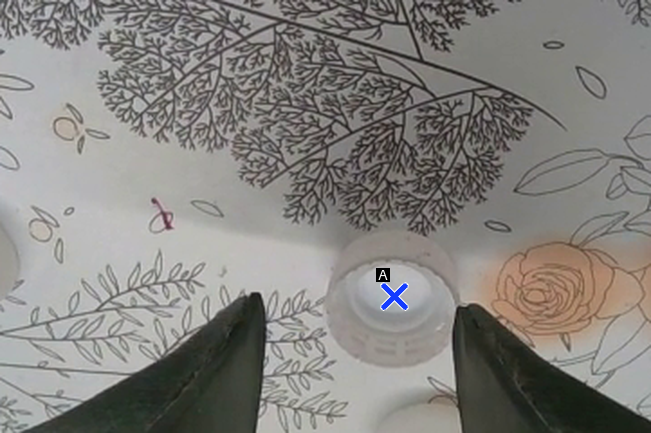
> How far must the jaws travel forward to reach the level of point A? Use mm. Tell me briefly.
Close to 7 millimetres.
